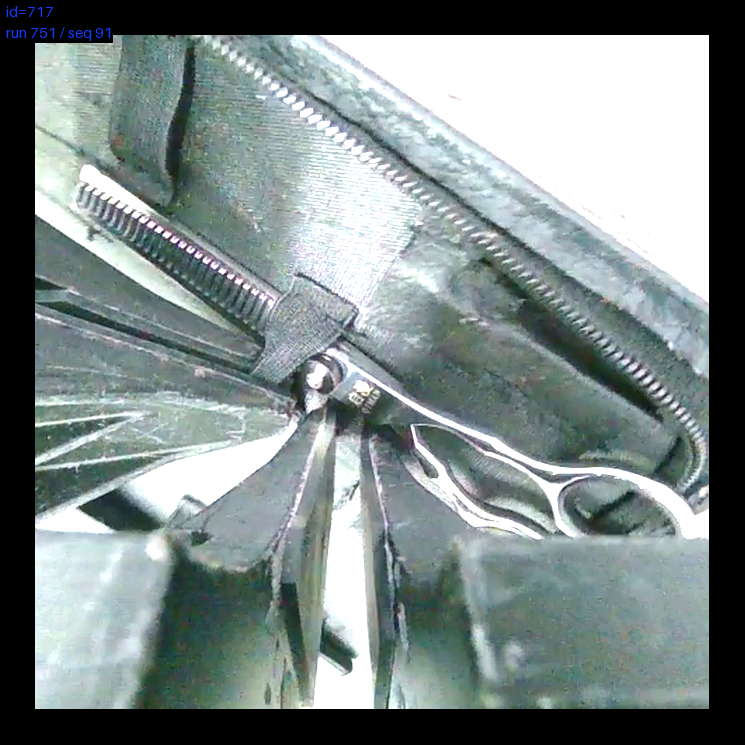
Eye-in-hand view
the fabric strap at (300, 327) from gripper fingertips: 3cm
